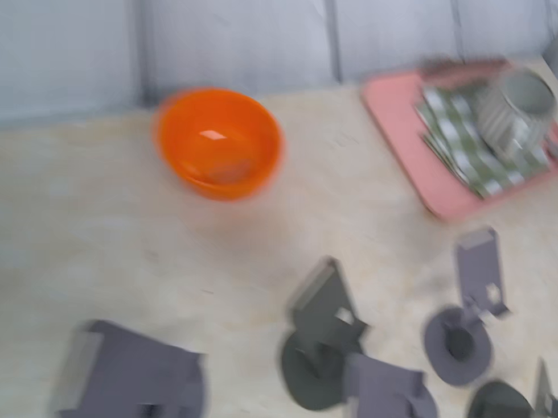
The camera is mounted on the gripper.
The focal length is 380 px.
Need depth of point column 130, row 272 from the camera. 39 cm
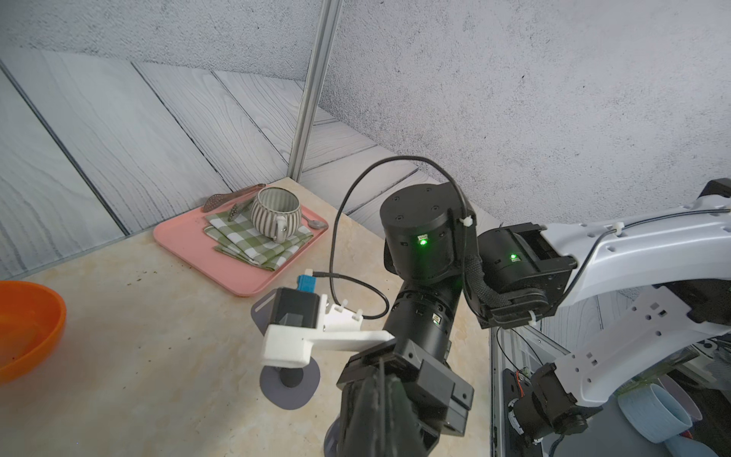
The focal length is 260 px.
Need depth of the striped mug at column 275, row 213 from the camera. 50 cm
